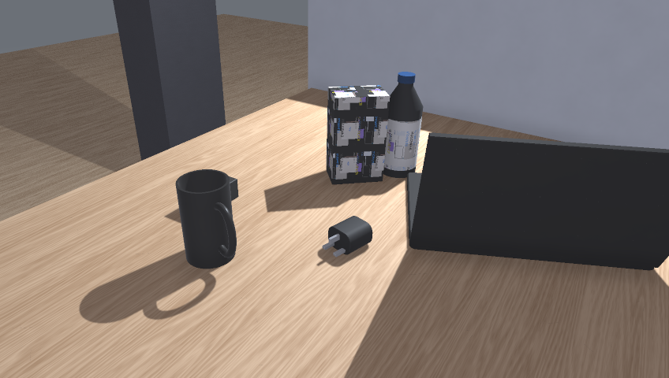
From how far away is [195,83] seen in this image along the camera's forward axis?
2111 mm

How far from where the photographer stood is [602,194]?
0.572 m

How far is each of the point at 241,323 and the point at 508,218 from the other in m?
0.357

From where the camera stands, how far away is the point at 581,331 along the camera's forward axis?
564 millimetres

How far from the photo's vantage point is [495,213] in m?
0.620

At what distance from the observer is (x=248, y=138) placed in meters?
1.032

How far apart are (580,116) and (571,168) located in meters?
0.563

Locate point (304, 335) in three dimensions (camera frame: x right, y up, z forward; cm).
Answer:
(-3.3, -16.5, 54.5)

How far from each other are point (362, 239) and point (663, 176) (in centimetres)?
36.5

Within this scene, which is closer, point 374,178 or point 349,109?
point 349,109

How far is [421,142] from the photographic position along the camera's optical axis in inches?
40.99

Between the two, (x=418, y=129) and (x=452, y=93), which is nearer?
(x=418, y=129)

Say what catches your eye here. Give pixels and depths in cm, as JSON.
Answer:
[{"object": "laptop", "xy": [541, 201], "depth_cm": 59.3}, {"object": "bottle", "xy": [403, 127], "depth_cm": 84.6}, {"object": "box", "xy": [356, 133], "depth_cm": 82.3}, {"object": "plug", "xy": [349, 235], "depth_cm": 66.5}]

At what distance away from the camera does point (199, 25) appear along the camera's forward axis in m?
2.044

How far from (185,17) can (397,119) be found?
4.756 ft

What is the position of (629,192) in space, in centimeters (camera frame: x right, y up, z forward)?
(34.3, -0.4, 56.5)

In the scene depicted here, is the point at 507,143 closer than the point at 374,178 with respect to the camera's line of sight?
Yes

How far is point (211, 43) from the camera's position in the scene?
213.0 centimetres
